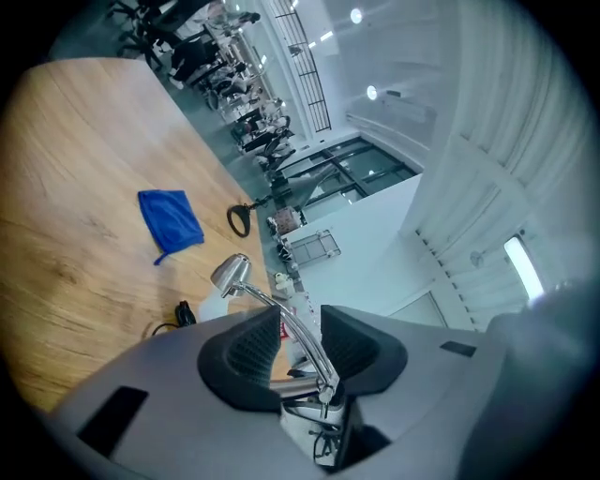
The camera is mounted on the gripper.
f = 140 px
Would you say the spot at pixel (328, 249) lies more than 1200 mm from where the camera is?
yes

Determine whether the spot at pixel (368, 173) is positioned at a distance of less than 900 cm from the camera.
yes

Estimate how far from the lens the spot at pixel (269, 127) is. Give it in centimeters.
about 324.4 cm

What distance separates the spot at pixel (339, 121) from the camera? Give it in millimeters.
about 4897 mm

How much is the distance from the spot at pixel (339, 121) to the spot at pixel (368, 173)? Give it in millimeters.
about 3247 mm

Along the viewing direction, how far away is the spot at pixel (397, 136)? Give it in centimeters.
about 332.7 cm

